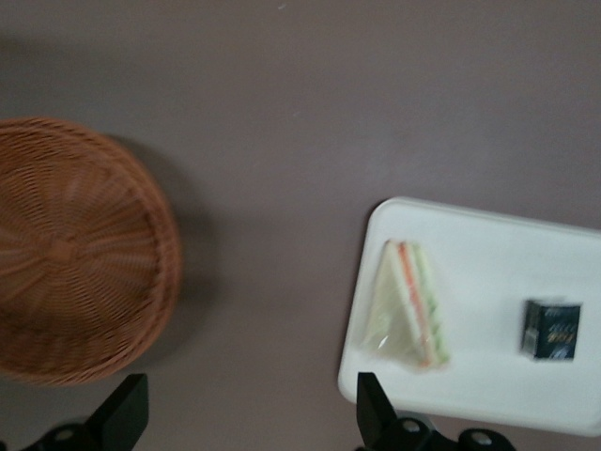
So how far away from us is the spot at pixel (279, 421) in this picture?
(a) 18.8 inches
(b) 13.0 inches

(a) 18.8 inches

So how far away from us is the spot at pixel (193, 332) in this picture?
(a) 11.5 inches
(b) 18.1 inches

(b) 18.1 inches

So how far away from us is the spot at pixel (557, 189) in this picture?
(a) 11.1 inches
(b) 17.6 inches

(b) 17.6 inches

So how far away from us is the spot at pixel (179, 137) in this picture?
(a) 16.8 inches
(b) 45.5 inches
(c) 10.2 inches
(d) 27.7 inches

(a) 16.8 inches

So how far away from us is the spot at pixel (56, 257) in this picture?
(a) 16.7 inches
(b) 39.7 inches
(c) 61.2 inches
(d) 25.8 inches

(a) 16.7 inches

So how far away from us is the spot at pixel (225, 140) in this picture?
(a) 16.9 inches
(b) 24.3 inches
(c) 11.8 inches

(a) 16.9 inches

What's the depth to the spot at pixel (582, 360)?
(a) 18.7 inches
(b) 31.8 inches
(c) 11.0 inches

(a) 18.7 inches

